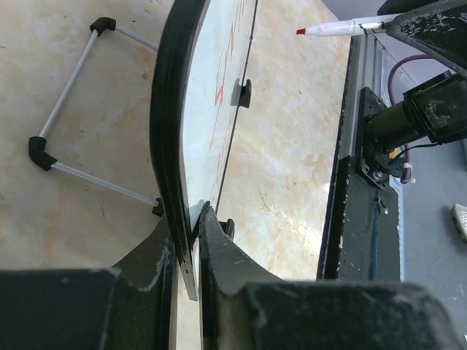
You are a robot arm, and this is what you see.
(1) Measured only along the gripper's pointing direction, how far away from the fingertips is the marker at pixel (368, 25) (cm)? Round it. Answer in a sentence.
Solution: Along where the gripper points, the separation between its tips and the marker at pixel (368, 25) is 11 cm.
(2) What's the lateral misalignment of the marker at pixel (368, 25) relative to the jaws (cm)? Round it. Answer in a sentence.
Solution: I need to move sideways to line up with the marker at pixel (368, 25), and the move is 11 cm to the right.
